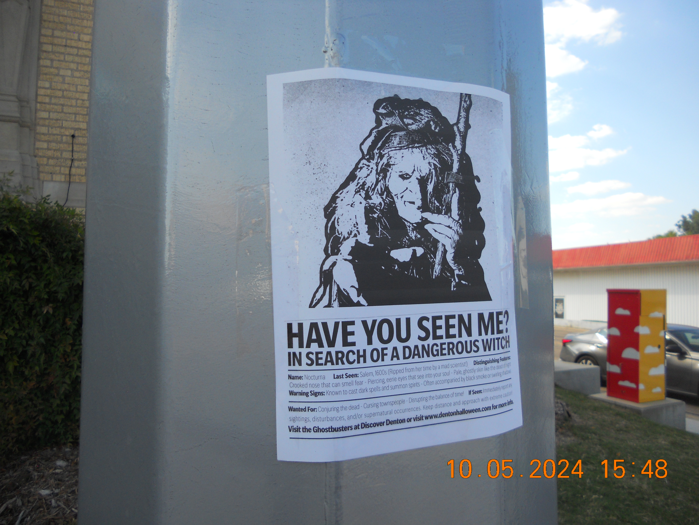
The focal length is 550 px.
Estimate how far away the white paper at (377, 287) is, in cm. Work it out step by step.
Edges: (387, 74), (399, 451)
True size ≈ 28.8 cm
Size in the image = sqrt((399 - 387)^2 + (451 - 74)^2) = 377 px
Distance = focal length * true size / size in the image = 550 * 28.8 / 377 = 42.0 cm
